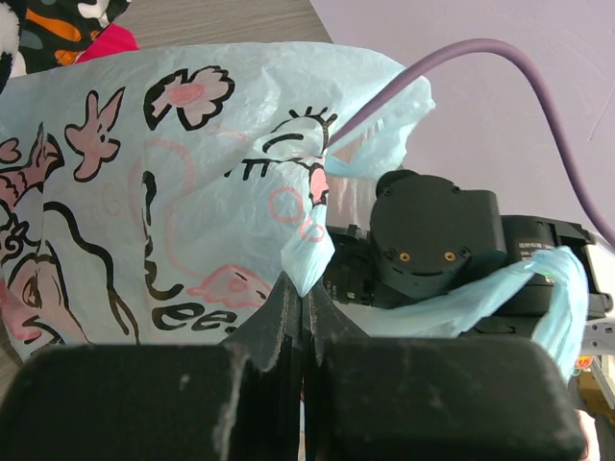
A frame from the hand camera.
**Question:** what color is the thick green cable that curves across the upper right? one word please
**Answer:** purple

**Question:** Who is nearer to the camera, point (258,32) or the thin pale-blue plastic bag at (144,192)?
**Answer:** the thin pale-blue plastic bag at (144,192)

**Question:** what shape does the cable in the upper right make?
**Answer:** a curved arch

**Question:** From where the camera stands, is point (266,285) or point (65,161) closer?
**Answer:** point (266,285)

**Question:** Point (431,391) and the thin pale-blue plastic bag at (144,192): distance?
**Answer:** 17.6 centimetres

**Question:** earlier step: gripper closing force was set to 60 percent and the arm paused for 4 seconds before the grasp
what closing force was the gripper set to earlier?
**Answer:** 60 percent

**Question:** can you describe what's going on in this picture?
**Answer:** a dark gripper is pinching a thin pale-blue plastic bag printed with pink and black cartoon drawings. behind it there's a black robot arm and a curving cable, with a pale wall and a greyish wood-look surface in the background. a bit of colorful patterned fabric shows in the top left corner.

